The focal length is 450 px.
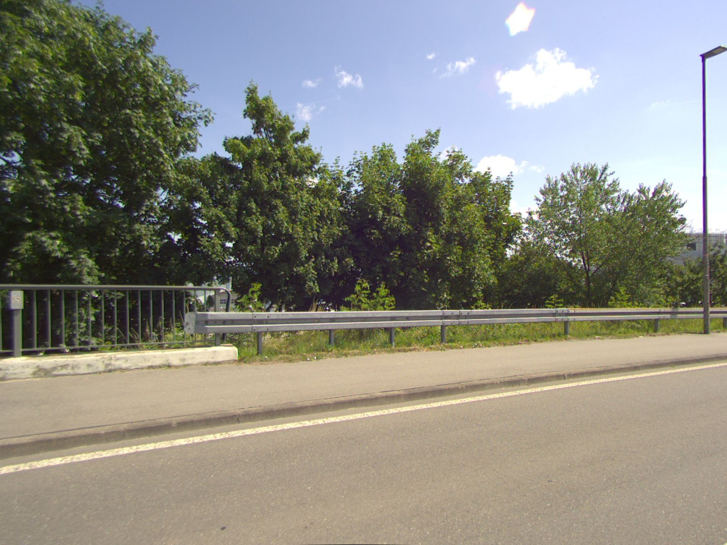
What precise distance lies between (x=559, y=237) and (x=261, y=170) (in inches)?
450

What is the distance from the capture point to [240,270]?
911cm

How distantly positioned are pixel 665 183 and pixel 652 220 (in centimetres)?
313

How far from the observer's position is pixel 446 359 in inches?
298

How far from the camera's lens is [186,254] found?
9.96 meters

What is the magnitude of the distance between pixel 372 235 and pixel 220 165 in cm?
390

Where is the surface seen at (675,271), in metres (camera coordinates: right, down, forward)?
(14.88, -0.05, 21.52)

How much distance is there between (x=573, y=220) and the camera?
15.1 meters

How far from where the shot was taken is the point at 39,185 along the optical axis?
25.5 feet

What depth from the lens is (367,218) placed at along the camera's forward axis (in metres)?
11.7

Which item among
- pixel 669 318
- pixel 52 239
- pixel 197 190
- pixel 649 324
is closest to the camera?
pixel 52 239

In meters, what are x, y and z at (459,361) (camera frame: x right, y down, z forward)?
(1.57, 1.40, 7.37)

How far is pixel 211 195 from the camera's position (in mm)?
9162

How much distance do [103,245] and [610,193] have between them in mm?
16780

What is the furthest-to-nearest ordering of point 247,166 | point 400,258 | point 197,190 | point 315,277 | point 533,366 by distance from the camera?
point 400,258, point 315,277, point 247,166, point 197,190, point 533,366

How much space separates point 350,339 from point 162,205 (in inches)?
267

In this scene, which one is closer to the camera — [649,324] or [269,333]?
[269,333]

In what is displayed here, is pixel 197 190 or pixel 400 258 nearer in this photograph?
pixel 197 190

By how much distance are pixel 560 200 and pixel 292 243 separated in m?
13.0

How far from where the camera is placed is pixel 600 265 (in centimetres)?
1611

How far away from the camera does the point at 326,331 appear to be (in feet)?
27.1

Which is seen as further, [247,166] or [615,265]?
[615,265]

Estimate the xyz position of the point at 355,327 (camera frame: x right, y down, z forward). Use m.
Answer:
(-0.18, 1.09, 9.21)
